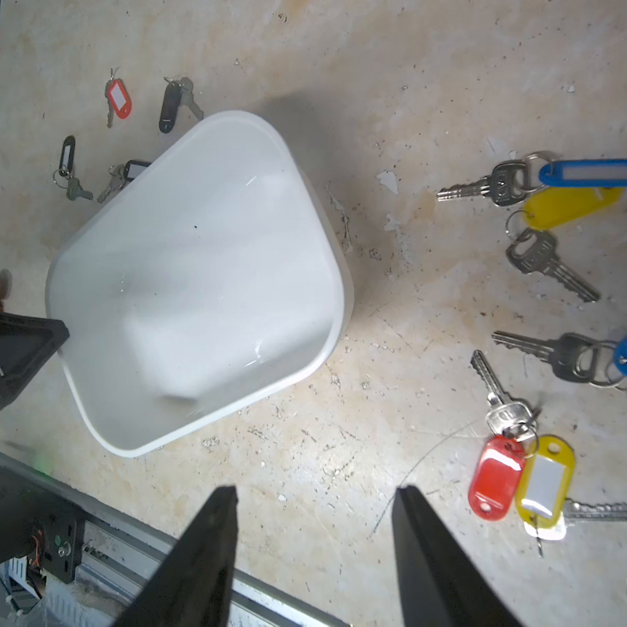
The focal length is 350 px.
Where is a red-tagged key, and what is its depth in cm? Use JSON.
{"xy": [504, 458], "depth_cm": 20.7}
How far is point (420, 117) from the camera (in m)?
0.242
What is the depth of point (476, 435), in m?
0.216
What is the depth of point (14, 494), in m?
0.423
